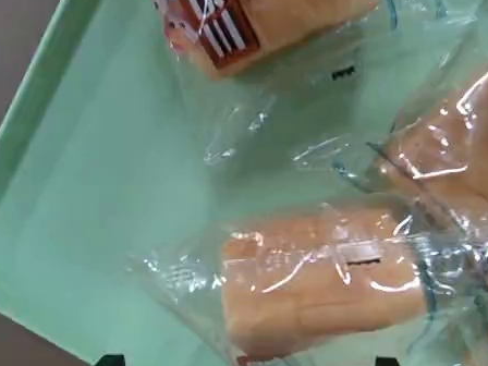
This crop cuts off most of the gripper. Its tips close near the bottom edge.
Q1. In camera terms, does the TCP go up or down to point at the green tray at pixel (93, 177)?
A1. up

Q2. How far away along the pointing direction is the green tray from the gripper fingertips?
A2. 0.055 m

Q3. What left-right shift would put the TCP in line with the green tray?
A3. 0.081 m to the left

